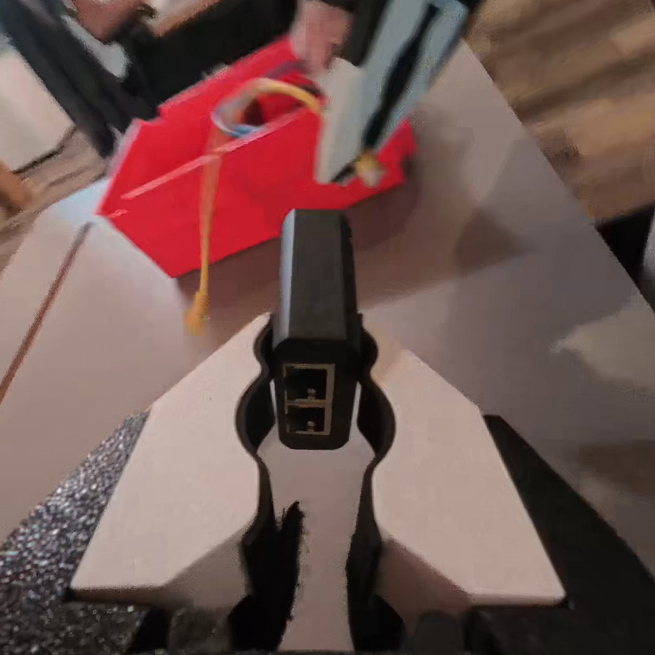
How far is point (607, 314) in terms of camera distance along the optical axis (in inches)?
11.09

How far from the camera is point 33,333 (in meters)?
0.57

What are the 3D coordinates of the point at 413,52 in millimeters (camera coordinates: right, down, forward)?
(42, -135, 248)

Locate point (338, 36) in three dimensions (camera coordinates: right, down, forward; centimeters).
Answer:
(0.5, -13.6, 23.4)

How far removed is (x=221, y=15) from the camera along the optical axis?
167.1cm

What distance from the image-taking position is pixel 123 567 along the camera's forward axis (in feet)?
0.20

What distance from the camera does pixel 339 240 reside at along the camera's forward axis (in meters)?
0.13

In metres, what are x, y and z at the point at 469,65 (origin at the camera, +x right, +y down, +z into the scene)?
(0.158, -0.290, 0.561)

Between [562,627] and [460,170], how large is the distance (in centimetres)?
42.5

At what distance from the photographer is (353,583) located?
23.1 centimetres

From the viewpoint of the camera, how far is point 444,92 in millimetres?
543

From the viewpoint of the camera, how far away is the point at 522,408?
26.2 centimetres

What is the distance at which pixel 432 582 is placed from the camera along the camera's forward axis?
63 millimetres

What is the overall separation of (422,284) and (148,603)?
322mm
